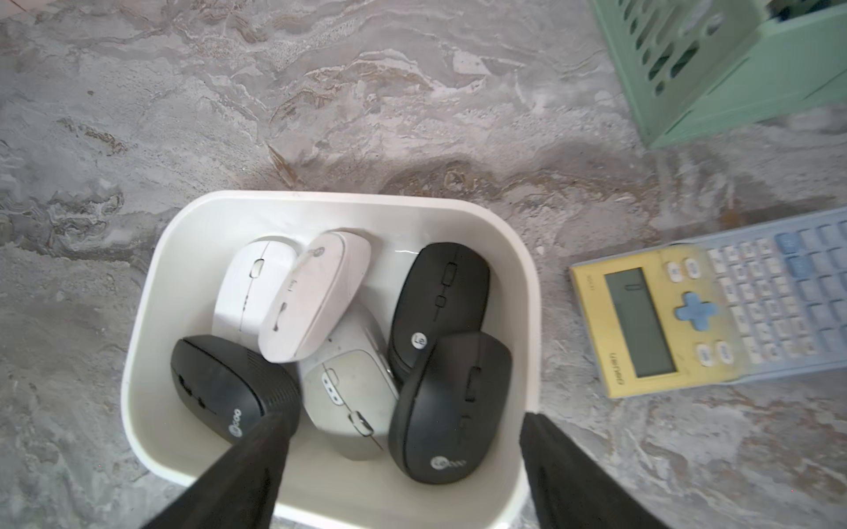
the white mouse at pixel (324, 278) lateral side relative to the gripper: Left
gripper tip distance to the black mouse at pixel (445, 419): 7.7 cm
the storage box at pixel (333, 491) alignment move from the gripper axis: 4.3 cm left; 10.0 cm down
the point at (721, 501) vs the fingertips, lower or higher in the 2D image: Lower
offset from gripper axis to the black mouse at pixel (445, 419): 2.0 cm right; 5.8 cm down
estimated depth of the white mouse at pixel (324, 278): 18.9 cm
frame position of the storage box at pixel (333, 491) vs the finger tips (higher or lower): Lower
